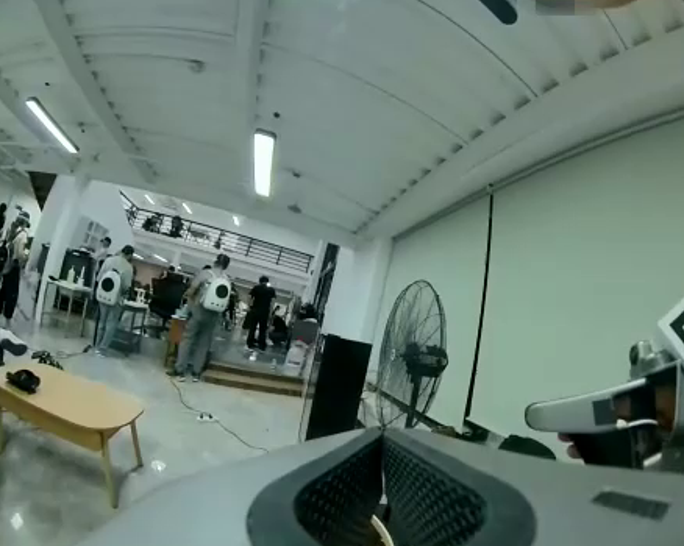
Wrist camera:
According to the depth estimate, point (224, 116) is 228 cm from the camera.
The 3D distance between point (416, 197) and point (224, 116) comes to 226 cm.
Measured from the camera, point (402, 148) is 222 cm away.
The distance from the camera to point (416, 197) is 256 cm.
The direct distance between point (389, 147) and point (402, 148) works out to 13 cm.
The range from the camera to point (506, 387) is 121 cm.
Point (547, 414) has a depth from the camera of 13 cm.
